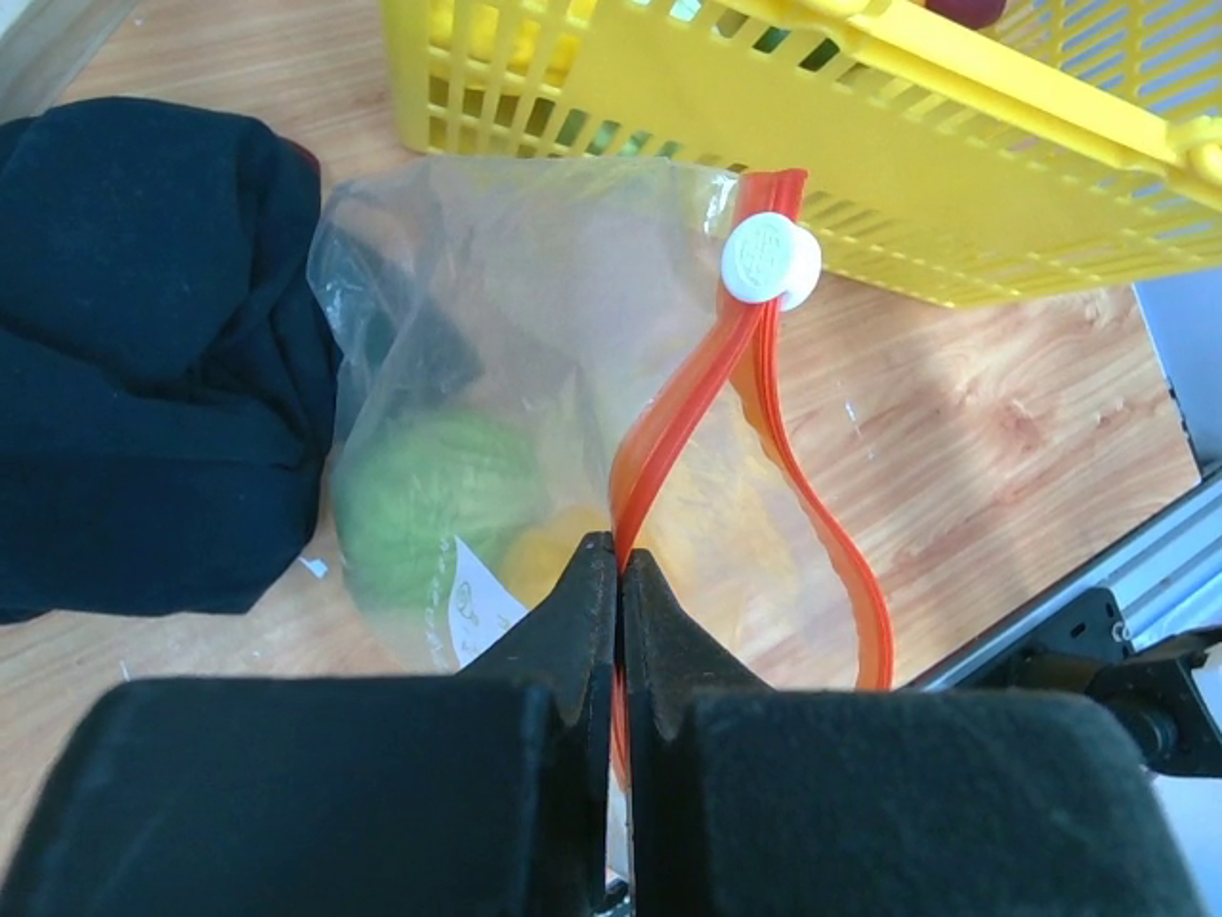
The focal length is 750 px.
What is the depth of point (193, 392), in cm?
28.2
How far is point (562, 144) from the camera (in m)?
0.343
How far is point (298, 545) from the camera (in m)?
0.330
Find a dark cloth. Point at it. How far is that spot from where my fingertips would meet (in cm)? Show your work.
Where the fingertips would meet: at (618, 558), depth ≈ 14.9 cm
Dark cloth: at (167, 348), depth ≈ 27.2 cm
Ahead = object depth − fingertip depth = 27.2 − 14.9 = 12.3 cm
Right of the fingertips ≈ -16.7 cm
Down from the fingertips ≈ -6.1 cm
Straight-line distance = √(ahead² + right² + down²) = √(12.3² + (-16.7)² + (-6.1)²) = 21.6 cm
